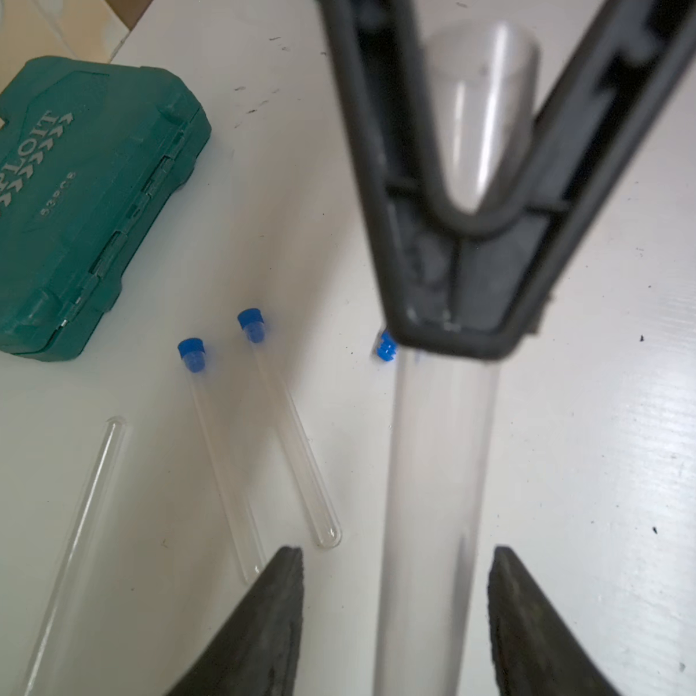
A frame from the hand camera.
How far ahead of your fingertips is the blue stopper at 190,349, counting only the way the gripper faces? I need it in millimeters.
Projected onto the approach axis, the distance from the fingertips to the blue stopper at 190,349 comes to 185 millimeters.
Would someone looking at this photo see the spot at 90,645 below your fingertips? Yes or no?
Yes.
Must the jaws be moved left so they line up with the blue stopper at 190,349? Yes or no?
Yes.
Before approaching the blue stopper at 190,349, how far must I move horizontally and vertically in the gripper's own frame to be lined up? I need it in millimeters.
The sideways and vertical offset from the gripper's axis to the blue stopper at 190,349 is 147 millimeters left and 39 millimeters down.
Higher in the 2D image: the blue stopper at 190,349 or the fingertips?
The blue stopper at 190,349 is higher in the 2D image.
